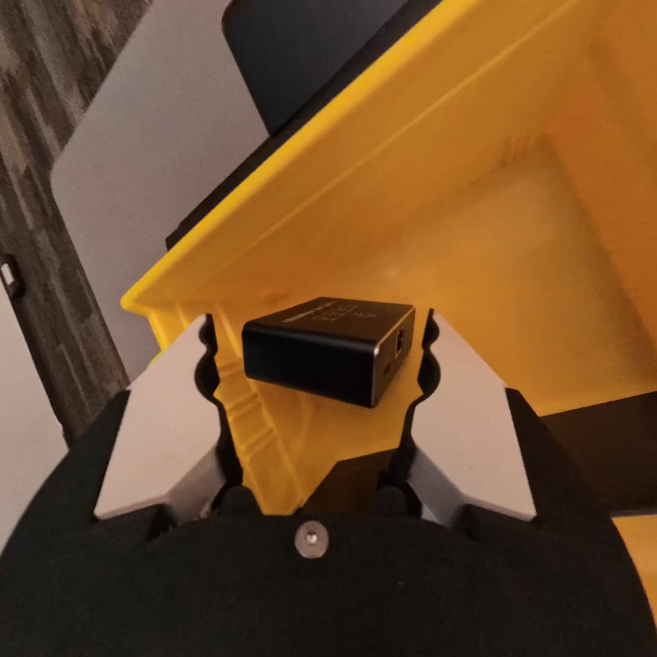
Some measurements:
| the spot at (194,301) or the black divider near (606,440) farther away | the spot at (194,301) |
| the spot at (317,150) observed depth | 9.8 centimeters |
| depth of the yellow bin near (387,176) | 12.8 centimeters |
| the spot at (562,131) z-depth | 12.8 centimeters |
| the black ethernet switch near (323,349) z distance from camera | 11.7 centimeters |
